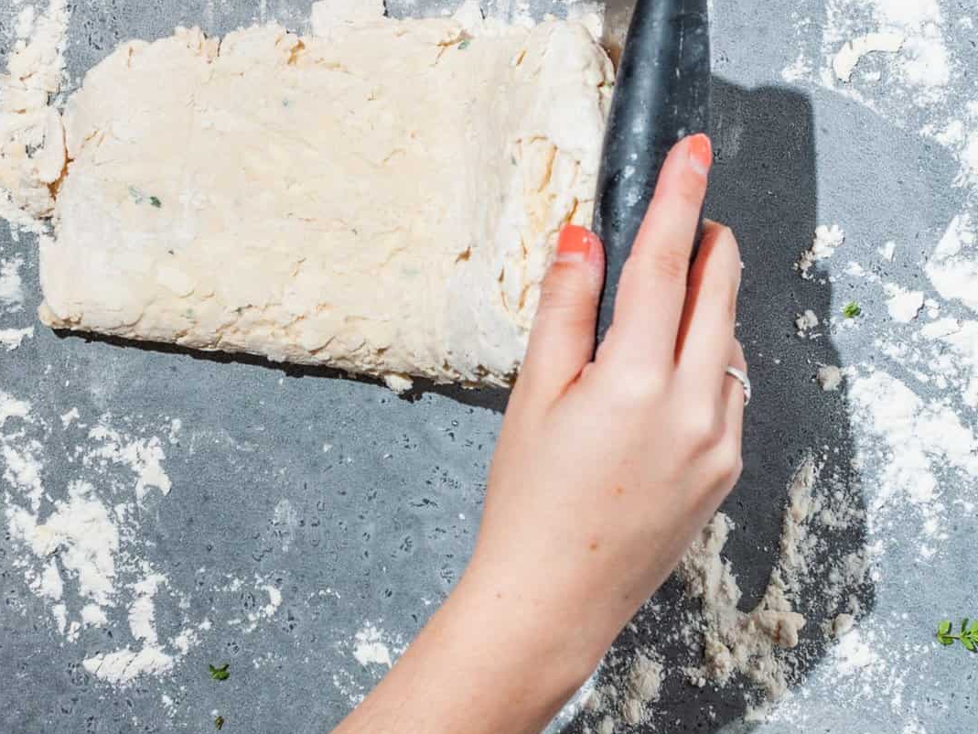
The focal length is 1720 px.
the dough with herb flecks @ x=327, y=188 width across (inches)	4.3
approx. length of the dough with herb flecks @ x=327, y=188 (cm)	16.4
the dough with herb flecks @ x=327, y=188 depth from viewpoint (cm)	51.4
